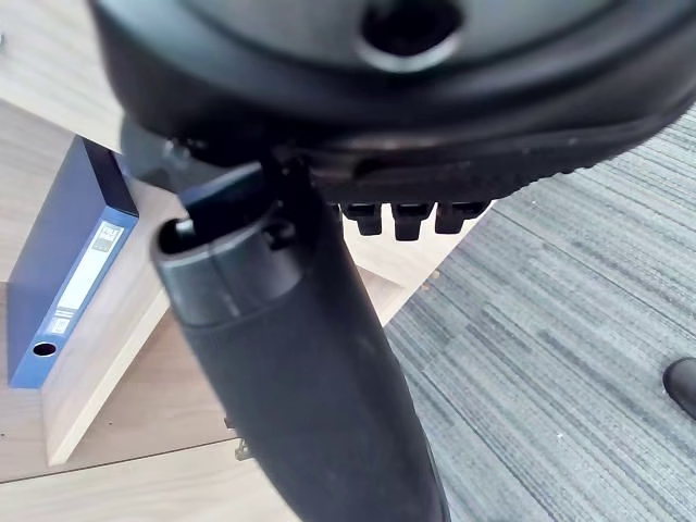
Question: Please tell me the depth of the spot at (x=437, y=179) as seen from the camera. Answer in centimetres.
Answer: 6.6 cm

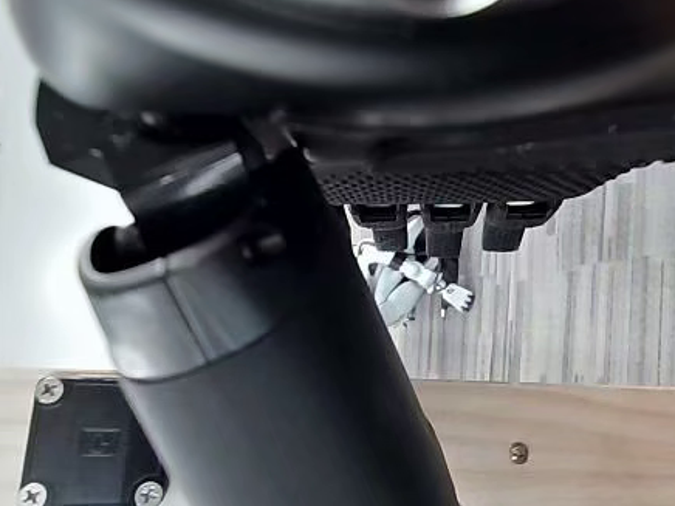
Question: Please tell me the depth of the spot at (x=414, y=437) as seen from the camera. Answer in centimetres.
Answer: 6.6 cm

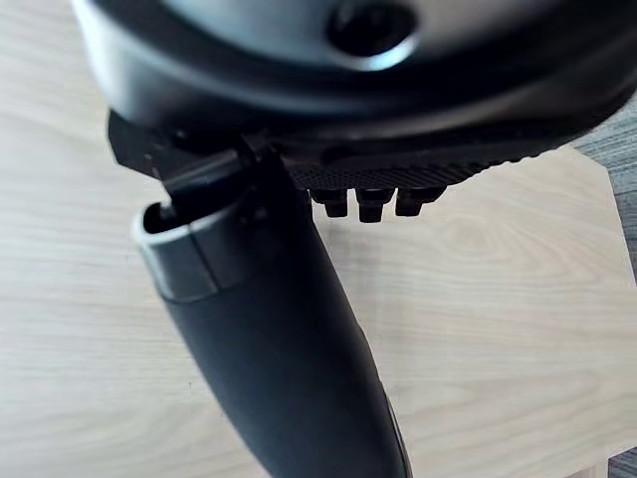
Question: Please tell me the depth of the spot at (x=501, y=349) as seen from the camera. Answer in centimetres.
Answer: 32.0 cm

